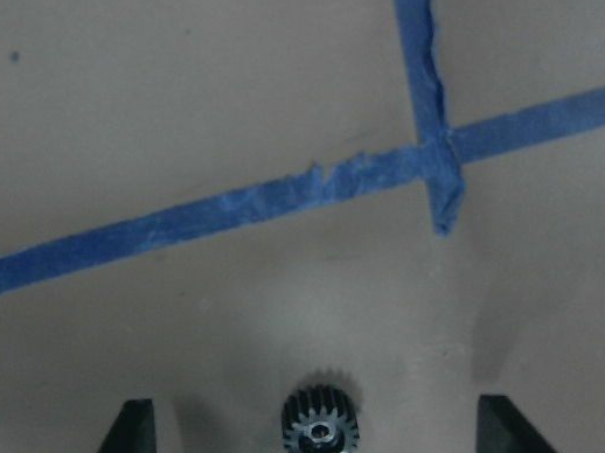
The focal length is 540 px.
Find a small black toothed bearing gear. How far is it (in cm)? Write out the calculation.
Location: (320, 426)
Edges: (283, 430), (357, 423)
Span in pixels = √((357 − 283)² + (430 − 423)²) = 74 px
Real span ≈ 2.1 cm
Distance = focal length × real span ÷ span in pixels = 540 × 2.1 ÷ 74 = 15.3 cm
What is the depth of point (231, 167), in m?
0.133
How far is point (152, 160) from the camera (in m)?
0.131
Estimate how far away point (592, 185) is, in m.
0.140
